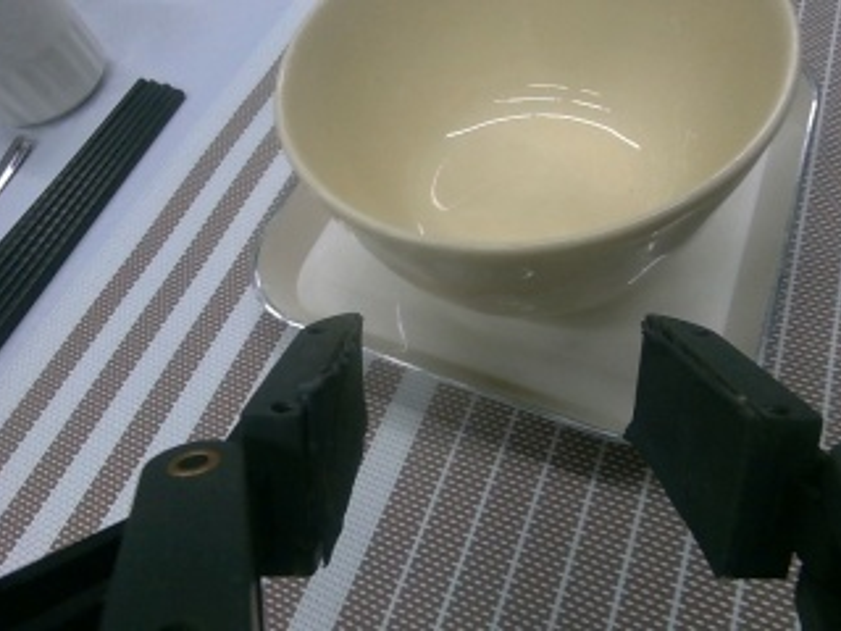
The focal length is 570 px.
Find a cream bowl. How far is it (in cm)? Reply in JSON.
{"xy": [521, 138], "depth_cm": 19.4}
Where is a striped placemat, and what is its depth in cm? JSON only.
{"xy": [516, 532], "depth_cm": 14.8}
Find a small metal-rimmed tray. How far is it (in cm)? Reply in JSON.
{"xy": [555, 366], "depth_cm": 16.8}
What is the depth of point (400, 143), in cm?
18.0
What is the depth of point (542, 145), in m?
0.192
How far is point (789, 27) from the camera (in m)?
0.122
